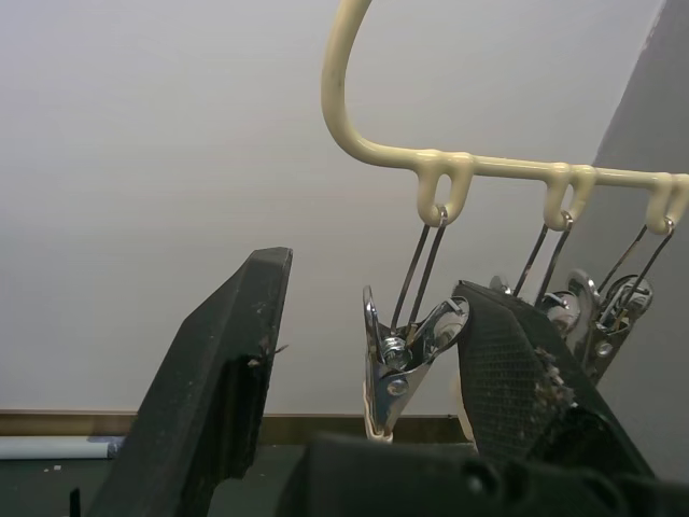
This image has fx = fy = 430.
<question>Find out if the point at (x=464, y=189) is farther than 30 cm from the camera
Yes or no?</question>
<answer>no</answer>
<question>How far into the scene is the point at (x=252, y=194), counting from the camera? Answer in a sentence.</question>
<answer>In camera coordinates, the point at (x=252, y=194) has a depth of 62.8 cm.</answer>
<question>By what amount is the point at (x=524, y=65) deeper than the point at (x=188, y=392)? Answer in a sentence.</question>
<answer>The front-to-back separation from the point at (x=188, y=392) back to the point at (x=524, y=65) is 53.6 cm.</answer>
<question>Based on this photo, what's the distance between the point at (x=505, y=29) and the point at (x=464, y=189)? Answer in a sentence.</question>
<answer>As the crow flies, the point at (x=505, y=29) to the point at (x=464, y=189) is 51.7 cm.</answer>
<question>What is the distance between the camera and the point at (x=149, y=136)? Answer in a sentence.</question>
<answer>The point at (x=149, y=136) lies at roughly 58.0 cm from the camera.</answer>
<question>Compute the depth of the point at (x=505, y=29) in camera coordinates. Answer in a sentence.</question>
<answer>The point at (x=505, y=29) sits 57.2 cm from the camera.</answer>
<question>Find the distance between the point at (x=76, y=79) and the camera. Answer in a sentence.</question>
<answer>The estimated depth of the point at (x=76, y=79) from the camera is 52.1 cm.</answer>
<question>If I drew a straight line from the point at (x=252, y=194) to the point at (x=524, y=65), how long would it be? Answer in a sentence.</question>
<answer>In the real scene, the point at (x=252, y=194) and the point at (x=524, y=65) are separated by 43.5 cm, point to point.</answer>
